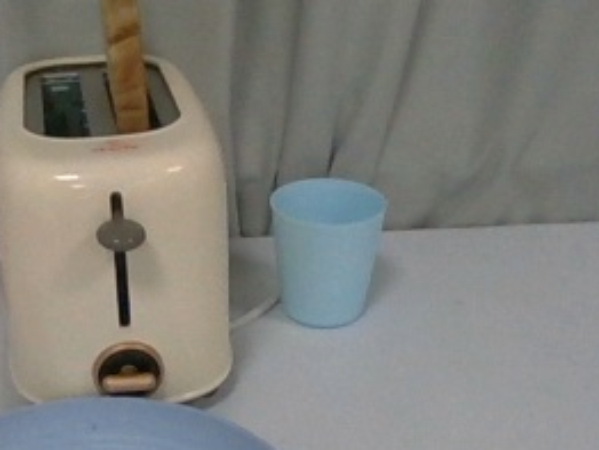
**Question:** So how far away from us is the spot at pixel (241, 76) in this picture, in centimetres?
**Answer:** 66.8

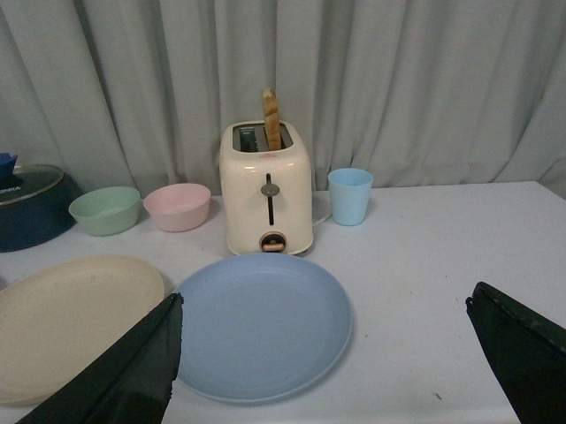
**Question:** So how far away from us is the beige plate located at (71, 318) in this picture, in centimetres?
**Answer:** 44.9

